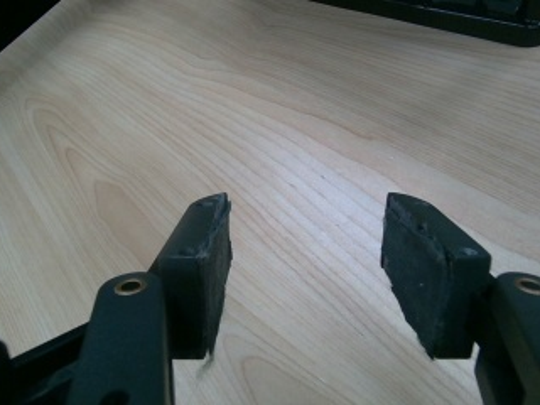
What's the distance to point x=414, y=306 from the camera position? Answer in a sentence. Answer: That's 8.5 centimetres.
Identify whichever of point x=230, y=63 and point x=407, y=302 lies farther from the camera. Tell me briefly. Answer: Looks like point x=230, y=63.
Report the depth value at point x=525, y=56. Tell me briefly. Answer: Approximately 19.4 centimetres.
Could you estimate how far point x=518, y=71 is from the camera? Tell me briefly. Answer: About 19.1 centimetres.
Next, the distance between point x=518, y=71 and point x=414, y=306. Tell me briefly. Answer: Roughly 17.3 centimetres.
